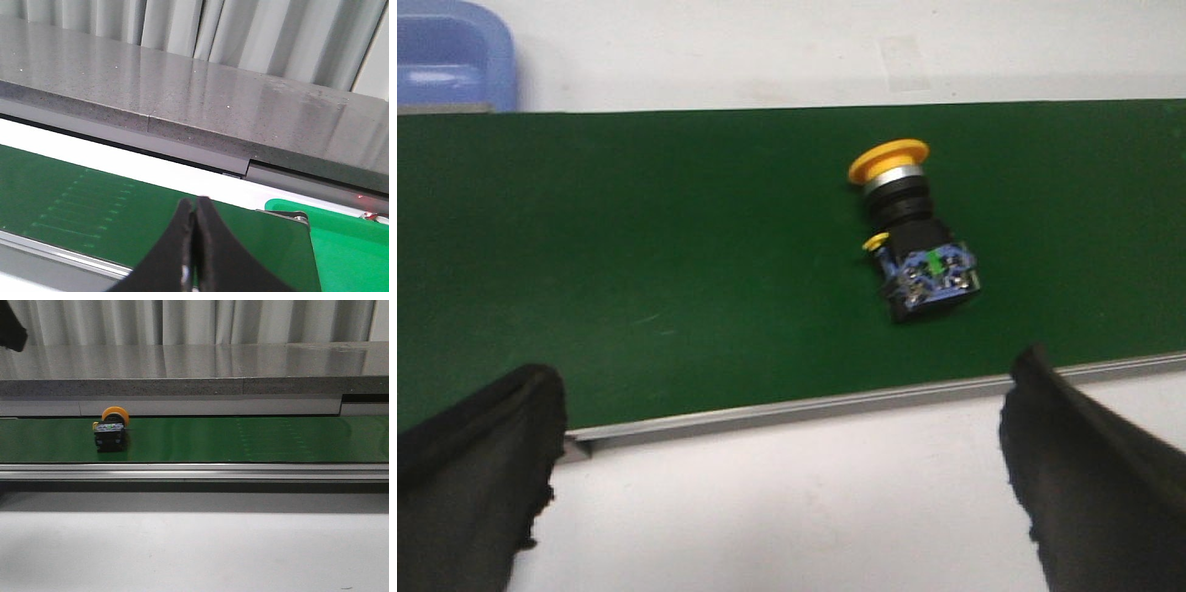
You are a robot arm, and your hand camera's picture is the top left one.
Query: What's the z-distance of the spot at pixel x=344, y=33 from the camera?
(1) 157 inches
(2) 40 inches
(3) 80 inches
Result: (2)
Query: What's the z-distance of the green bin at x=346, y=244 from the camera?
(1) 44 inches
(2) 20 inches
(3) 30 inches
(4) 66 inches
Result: (2)
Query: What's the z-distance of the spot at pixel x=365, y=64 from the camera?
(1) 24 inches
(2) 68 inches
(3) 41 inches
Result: (3)
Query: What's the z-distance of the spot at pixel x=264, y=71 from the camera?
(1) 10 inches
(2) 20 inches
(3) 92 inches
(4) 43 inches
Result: (4)
